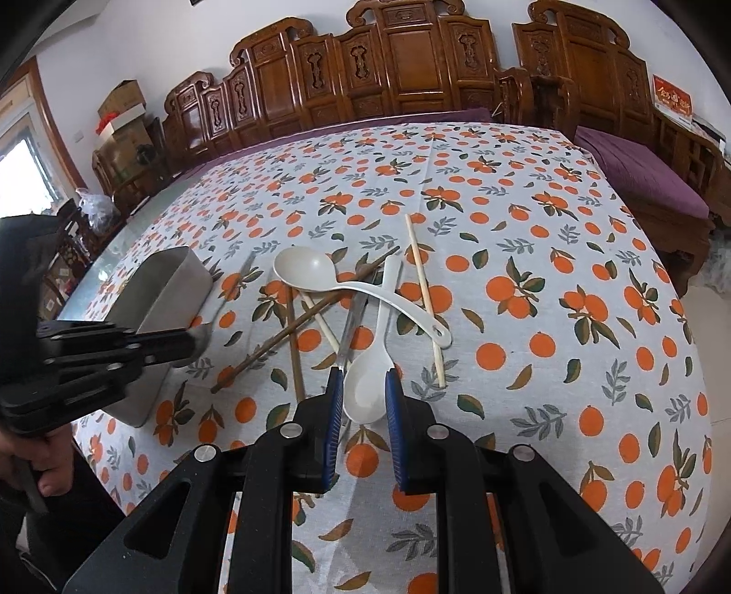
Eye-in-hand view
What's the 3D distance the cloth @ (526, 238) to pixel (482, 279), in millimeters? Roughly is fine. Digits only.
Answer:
78
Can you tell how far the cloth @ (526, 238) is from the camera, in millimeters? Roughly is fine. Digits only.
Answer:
238
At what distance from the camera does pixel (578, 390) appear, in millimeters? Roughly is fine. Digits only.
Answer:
142
